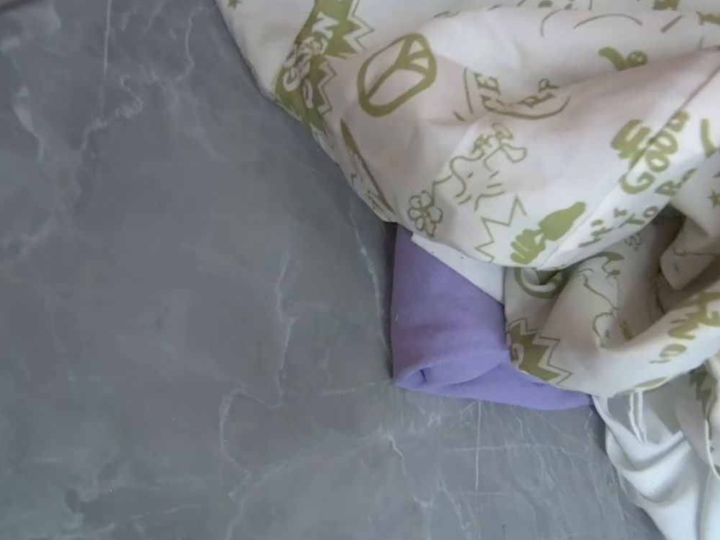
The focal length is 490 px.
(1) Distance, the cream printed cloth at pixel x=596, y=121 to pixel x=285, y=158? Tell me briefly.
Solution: Estimated: 14.4 cm.
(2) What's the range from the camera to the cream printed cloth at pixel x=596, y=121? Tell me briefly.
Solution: 14.3 cm.
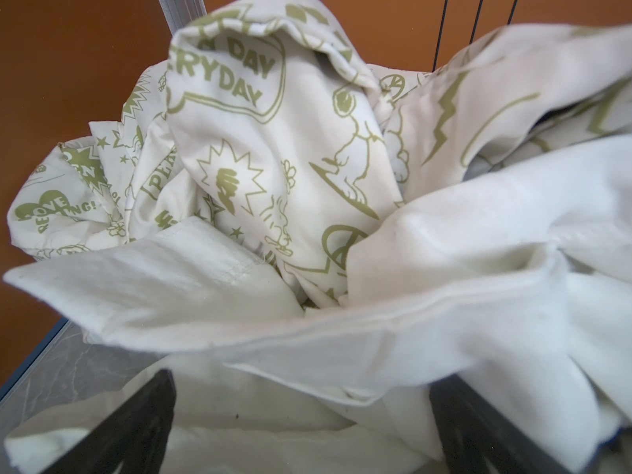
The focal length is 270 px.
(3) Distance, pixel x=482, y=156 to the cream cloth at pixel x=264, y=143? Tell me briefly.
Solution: Estimated: 8.1 cm.
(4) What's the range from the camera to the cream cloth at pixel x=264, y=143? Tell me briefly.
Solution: 11.3 cm.
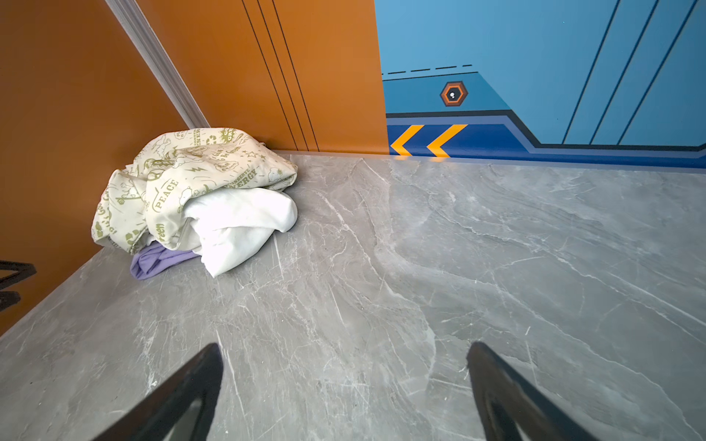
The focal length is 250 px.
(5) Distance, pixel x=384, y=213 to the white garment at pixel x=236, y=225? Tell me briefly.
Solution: Estimated: 25.4 cm.
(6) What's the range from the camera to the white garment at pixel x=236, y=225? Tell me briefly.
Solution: 41.2 cm.
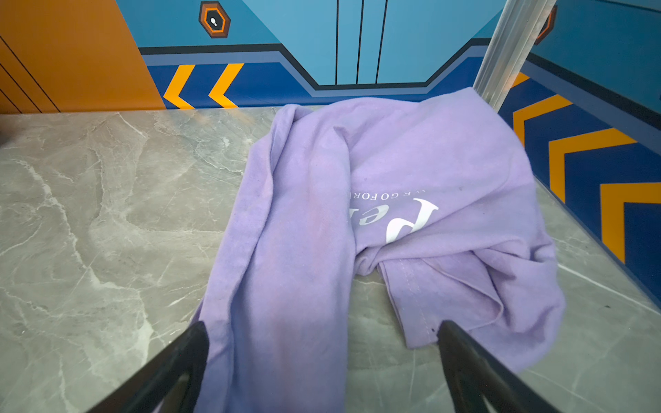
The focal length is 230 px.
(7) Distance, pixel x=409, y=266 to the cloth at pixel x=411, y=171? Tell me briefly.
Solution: Estimated: 9.3 cm.
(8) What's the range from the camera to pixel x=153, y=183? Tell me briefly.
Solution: 27.3 cm.
